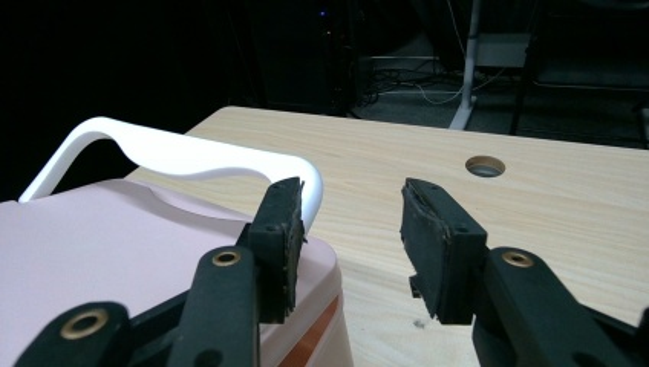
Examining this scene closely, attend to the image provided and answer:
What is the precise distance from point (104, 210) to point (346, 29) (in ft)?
5.367

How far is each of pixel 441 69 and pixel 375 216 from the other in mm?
1908

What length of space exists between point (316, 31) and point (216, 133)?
3.438 ft

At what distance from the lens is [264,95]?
1784 mm

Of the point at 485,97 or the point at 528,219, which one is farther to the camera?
the point at 485,97

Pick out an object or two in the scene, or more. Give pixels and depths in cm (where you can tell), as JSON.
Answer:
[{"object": "handle", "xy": [176, 150]}, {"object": "lid", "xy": [115, 245], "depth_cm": 17.1}]

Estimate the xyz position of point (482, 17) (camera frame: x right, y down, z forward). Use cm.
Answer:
(72.1, -75.1, 149.8)

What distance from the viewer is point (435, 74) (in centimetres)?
205.3

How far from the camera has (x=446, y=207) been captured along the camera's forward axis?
8.4cm

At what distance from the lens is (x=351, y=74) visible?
70.15 inches

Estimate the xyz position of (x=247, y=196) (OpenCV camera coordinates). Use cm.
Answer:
(-11.0, 1.9, 47.9)

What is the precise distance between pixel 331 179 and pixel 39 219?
0.334m

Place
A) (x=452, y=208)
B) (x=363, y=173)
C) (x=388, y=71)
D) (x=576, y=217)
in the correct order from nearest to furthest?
(x=452, y=208) < (x=576, y=217) < (x=363, y=173) < (x=388, y=71)

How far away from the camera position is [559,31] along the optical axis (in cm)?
97.4

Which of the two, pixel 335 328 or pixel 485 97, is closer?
pixel 335 328

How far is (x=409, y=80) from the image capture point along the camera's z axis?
6.781ft

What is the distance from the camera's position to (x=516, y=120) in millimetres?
1183

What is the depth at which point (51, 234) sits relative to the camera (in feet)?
0.598
